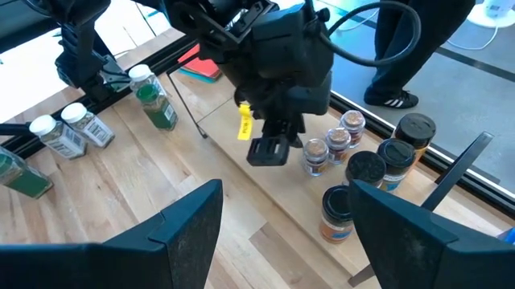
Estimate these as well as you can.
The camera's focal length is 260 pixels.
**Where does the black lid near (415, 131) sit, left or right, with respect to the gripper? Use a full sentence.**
To line up with the black lid near (415, 131), the gripper must shift right.

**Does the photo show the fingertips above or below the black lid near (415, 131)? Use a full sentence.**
The fingertips appear below the black lid near (415, 131) in the photo.

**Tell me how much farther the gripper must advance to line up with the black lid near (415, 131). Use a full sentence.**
The gripper's remaining advance to be level with the black lid near (415, 131) is 8.7in.

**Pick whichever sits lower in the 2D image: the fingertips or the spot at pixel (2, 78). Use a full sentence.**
The fingertips are lower in the 2D image.

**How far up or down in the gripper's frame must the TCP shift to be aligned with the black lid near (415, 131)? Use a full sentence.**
The up/down move of the end effector in its own frame that lines it up with the black lid near (415, 131) is 1.7in down.

